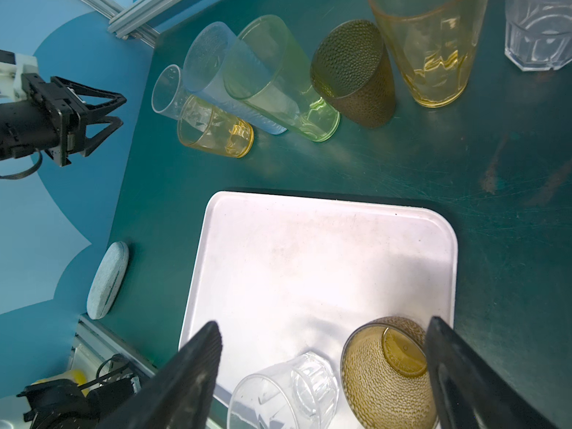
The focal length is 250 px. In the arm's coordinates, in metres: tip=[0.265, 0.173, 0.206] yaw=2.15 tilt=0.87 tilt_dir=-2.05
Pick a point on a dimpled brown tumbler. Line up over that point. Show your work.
Dimpled brown tumbler: pixel (346, 67)
Spot straight below the gripper: (408, 288)
Gap right in the picture ≈ -0.028 m
Gap up in the picture ≈ 0.208 m
Picture right, in the arm's axes = (cos(yaw), sin(yaw)) = (cos(2.15), sin(2.15)) = (-0.547, 0.837)
Picture up, in the arm's axes = (-sin(yaw), cos(yaw)) = (-0.837, -0.547)
Move = gap right * picture right + gap up * picture up = -0.028 * (-0.547, 0.837) + 0.208 * (-0.837, -0.547) = (-0.159, -0.137) m
New position = tip + move = (0.265, 0.173) + (-0.159, -0.137) = (0.106, 0.036) m
Length of the move = sqrt((-0.159)^2 + (-0.137)^2) = 0.210 m
Already lined up (within 0.02 m)? 0.210 >= 0.02, so no
